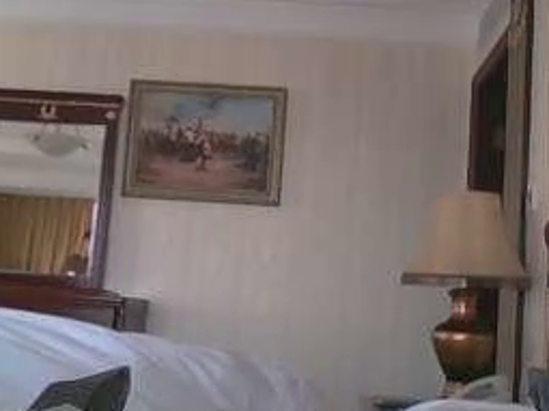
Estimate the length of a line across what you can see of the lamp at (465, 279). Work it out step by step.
Real size ≈ 52.5 cm
Opposite edges: (437, 204), (492, 353)
Apparent size = √((492 - 437)² + (353 - 204)²) = 159 px
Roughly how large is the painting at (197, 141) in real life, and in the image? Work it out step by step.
Real size ≈ 76.4 cm
Opposite edges: (131, 138), (283, 147)
Apparent size = √((283 - 131)² + (147 - 138)²) = 152 px
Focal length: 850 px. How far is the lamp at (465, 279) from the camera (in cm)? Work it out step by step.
Distance from the camera = focal length × real size / apparent size = 850 × 52.5 / 159 = 280.7 cm
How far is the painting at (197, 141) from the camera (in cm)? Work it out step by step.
Distance from the camera = focal length × real size / apparent size = 850 × 76.4 / 152 = 427.2 cm
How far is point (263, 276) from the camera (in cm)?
412.2
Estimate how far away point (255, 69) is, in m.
4.26
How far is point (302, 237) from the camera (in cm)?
414.1
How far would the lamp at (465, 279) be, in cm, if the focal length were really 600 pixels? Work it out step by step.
Distance from the camera = focal length × real size / apparent size = 600 × 52.5 / 159 = 198.1 cm
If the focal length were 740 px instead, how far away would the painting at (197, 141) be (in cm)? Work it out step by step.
Distance from the camera = focal length × real size / apparent size = 740 × 76.4 / 152 = 371.9 cm
